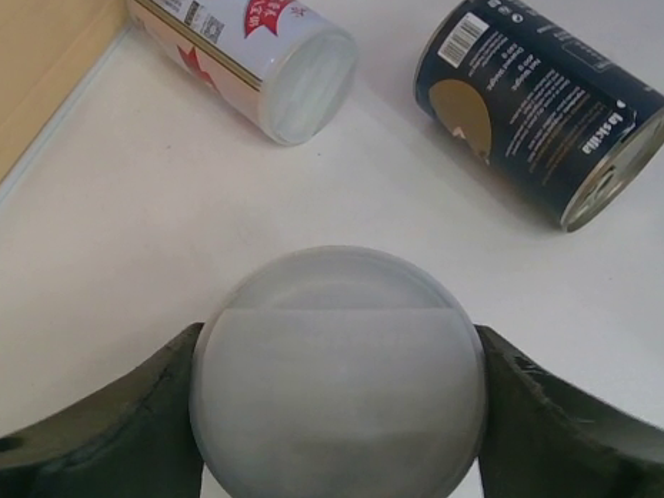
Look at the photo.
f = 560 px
Work out how far the surface at (394, 249) is from the camera's viewpoint. Give it in mm. -> 277
Calculate the distance from the surface at (152, 464) to the surface at (57, 56). Give it in mm. -> 283
Has the surface at (152, 464) got more than 200 mm of space between it and the camera? Yes or no? -> no
